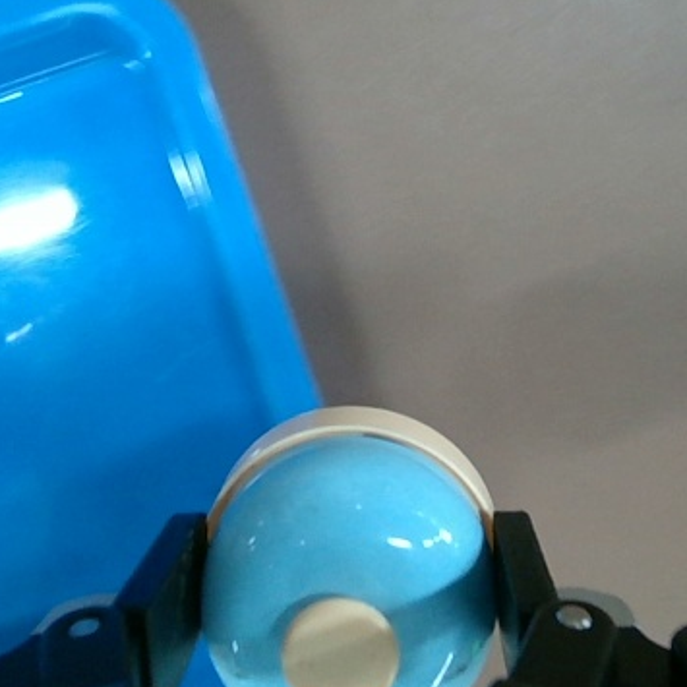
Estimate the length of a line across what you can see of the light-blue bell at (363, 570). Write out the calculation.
True span ≈ 5.3 cm
Edges: (206, 570), (492, 570)
Apparent span = 492 − 206 = 286 px
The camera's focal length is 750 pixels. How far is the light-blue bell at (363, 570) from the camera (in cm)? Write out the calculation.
Distance from the camera = focal length × true span / apparent span = 750 × 5.3 / 286 = 13.9 cm
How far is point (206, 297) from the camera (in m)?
0.27
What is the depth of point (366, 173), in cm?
26.8
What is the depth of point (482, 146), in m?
0.27
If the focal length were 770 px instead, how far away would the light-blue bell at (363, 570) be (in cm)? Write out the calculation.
Distance from the camera = focal length × true span / apparent span = 770 × 5.3 / 286 = 14.3 cm
